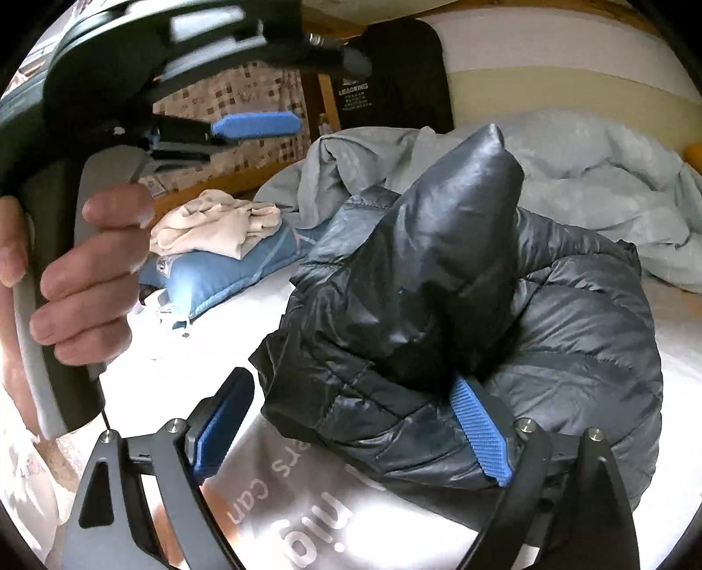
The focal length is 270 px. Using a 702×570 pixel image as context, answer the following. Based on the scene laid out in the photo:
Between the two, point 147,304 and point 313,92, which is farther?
point 313,92

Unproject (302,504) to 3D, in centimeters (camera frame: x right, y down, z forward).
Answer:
(-3.4, 14.3, 14.2)

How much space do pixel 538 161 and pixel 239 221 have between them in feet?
2.129

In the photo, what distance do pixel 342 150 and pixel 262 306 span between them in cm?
39.3

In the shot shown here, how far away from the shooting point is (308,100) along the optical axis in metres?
0.958

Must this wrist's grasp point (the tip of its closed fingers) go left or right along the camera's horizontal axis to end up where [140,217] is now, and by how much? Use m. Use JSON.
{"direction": "left", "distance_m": 0.100}

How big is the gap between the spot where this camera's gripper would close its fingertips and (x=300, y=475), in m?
0.108

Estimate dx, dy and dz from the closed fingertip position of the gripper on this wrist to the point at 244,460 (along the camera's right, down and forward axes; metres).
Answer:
(-0.088, 0.097, 0.047)

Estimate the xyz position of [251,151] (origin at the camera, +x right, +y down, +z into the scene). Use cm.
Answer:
(-36.2, -52.4, 82.8)

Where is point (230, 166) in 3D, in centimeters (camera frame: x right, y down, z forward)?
(-41.3, -44.1, 78.0)

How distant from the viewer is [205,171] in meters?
0.712

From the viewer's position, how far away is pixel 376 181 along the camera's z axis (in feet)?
2.152

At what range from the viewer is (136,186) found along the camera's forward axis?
85mm

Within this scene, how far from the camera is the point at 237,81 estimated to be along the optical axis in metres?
0.688

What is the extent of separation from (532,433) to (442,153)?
2.252 feet

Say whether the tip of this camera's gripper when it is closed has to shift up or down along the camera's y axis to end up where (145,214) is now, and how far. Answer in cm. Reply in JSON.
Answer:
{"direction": "up", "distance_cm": 7.5}

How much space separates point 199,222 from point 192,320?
221 mm

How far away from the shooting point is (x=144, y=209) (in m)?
0.095

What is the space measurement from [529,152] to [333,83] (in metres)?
0.947

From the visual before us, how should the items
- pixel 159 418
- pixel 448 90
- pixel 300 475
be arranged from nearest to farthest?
pixel 300 475, pixel 159 418, pixel 448 90

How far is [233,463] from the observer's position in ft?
0.568

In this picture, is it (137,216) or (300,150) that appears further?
(300,150)

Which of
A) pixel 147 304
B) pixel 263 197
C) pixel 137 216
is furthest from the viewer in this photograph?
pixel 263 197

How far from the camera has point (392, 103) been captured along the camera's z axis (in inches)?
34.44

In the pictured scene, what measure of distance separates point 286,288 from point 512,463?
0.472 metres

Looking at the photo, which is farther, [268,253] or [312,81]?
[312,81]

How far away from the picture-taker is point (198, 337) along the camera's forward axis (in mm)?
373
